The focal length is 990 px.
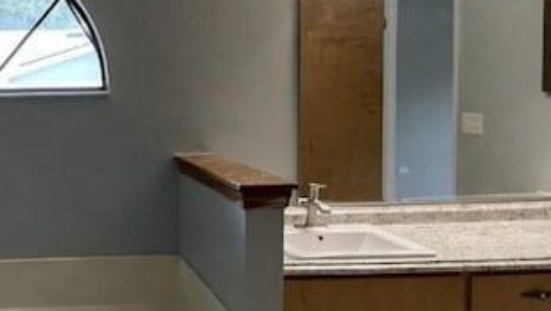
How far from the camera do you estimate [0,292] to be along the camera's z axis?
3.64 meters

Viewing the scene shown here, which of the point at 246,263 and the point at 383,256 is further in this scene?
the point at 383,256

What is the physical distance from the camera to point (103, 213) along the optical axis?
3693 millimetres

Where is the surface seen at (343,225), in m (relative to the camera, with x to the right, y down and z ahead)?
(0.26, 0.27, 3.79)

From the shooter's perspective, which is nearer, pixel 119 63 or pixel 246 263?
pixel 246 263

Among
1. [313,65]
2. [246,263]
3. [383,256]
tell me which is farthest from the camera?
[313,65]

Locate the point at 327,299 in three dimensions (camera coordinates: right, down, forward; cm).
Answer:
(16, 45, 311)

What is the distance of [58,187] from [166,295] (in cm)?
58

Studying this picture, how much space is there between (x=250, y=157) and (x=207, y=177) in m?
0.75

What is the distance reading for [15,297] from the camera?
3655 millimetres

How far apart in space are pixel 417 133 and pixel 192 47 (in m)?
0.92

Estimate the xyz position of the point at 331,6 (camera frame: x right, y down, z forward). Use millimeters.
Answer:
(205, -559, 3815)

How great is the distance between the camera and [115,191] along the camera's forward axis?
12.1 ft

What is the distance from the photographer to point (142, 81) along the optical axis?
3.70m

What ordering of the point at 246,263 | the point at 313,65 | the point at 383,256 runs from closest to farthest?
1. the point at 246,263
2. the point at 383,256
3. the point at 313,65

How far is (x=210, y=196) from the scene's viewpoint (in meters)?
3.08

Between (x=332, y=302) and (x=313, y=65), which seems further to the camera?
(x=313, y=65)

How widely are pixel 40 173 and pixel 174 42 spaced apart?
0.70 metres

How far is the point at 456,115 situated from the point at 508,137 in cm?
24

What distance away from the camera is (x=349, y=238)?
12.0ft

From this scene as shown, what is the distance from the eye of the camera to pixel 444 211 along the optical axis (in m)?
3.93

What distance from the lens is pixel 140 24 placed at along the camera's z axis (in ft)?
12.1

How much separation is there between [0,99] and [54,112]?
0.67 feet
